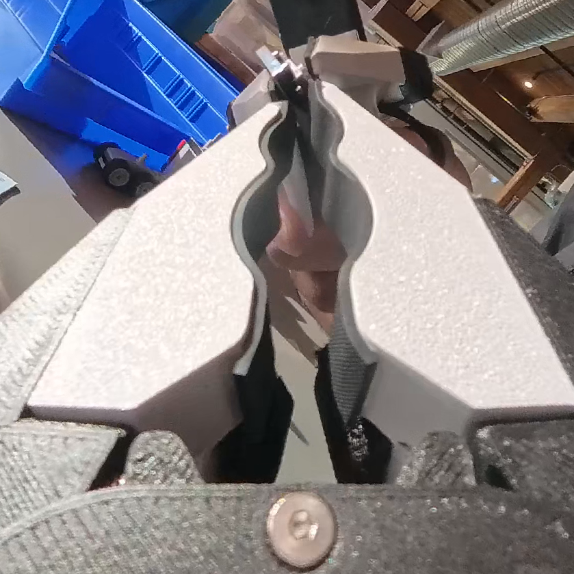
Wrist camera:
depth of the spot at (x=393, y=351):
0.074 m
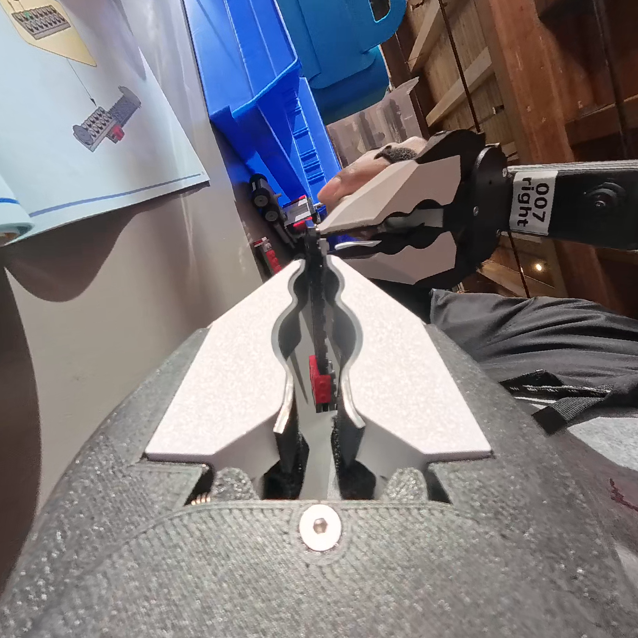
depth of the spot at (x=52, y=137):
0.127 m
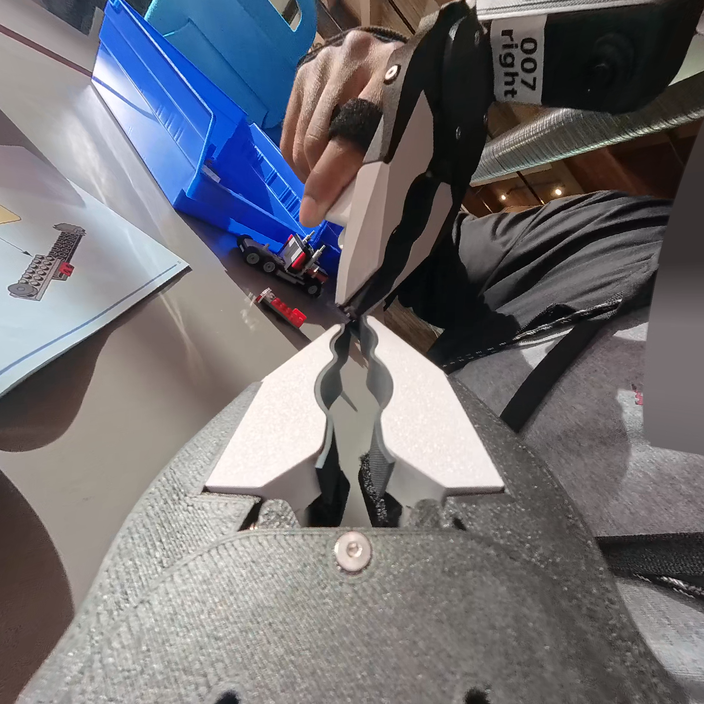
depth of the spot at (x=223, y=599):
0.045 m
